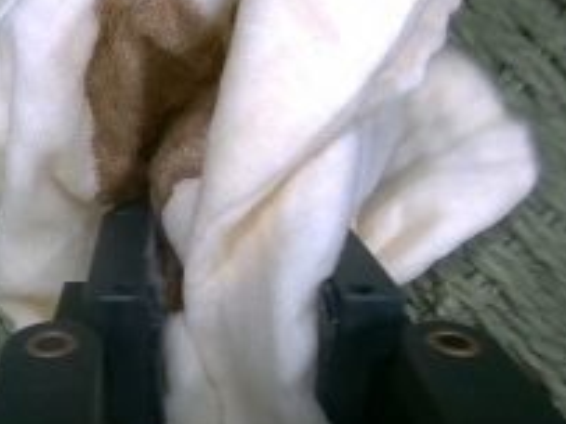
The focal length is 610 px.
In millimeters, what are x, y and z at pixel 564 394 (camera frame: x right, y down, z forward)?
(54, 36, 126)

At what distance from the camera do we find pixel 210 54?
0.09 meters

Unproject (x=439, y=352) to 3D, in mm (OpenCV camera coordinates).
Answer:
(18, 17, 75)

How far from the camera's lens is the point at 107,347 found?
0.08 metres

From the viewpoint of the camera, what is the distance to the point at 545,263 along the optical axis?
12.8cm

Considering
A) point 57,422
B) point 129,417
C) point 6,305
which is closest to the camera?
point 57,422

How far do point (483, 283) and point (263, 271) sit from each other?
5.9cm

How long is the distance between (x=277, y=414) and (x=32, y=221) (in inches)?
1.91

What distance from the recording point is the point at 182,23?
8.9 cm

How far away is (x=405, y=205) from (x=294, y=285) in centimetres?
2.9

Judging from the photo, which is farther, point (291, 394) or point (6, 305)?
point (6, 305)

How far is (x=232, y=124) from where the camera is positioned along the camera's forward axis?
0.08 m

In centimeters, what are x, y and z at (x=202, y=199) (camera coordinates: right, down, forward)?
(-1.2, -0.2, 8.7)

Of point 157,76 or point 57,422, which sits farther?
point 157,76

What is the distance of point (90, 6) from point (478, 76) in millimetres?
74

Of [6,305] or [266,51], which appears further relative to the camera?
[6,305]

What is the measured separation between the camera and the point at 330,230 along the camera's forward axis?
0.09 metres

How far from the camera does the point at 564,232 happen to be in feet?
0.42

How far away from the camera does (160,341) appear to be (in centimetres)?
8.2

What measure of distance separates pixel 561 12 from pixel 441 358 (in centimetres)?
9.1

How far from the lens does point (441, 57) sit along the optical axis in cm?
11.9

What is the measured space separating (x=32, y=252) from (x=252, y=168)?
3.9 cm

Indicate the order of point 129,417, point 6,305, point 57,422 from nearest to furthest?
point 57,422 < point 129,417 < point 6,305
